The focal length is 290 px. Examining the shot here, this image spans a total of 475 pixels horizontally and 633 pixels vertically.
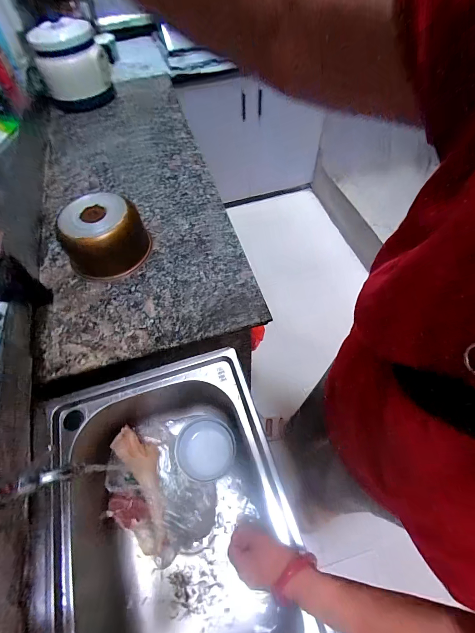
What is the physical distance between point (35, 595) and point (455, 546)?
53.4cm

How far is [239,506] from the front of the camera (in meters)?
0.59

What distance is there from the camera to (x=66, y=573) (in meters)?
0.42

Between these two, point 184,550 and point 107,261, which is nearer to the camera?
point 184,550

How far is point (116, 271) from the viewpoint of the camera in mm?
682

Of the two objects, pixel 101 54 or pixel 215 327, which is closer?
pixel 215 327

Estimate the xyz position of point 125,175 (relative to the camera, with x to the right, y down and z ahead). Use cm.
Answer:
(-33.7, -42.0, 89.0)

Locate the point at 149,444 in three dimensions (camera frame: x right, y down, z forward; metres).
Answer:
(-0.200, 0.292, 0.650)

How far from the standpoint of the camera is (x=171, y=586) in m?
0.53

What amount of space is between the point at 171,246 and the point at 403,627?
73.6 centimetres

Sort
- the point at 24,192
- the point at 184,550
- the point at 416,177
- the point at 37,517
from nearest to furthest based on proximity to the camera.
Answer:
the point at 37,517 < the point at 184,550 < the point at 24,192 < the point at 416,177

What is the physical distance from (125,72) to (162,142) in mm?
908

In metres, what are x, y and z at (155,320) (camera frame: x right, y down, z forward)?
(-0.176, 0.009, 0.622)

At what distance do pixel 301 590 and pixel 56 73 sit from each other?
5.269 ft

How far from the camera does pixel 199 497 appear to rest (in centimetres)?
58.5

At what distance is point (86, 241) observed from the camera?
2.045 feet

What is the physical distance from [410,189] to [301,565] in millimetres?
1509

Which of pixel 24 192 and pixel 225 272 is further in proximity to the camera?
pixel 24 192

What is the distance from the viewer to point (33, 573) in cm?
40.8

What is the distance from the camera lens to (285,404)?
1.76 m

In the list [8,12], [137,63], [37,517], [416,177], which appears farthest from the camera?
[137,63]

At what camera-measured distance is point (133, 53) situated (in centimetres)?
140.2

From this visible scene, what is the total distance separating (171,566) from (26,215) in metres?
0.85
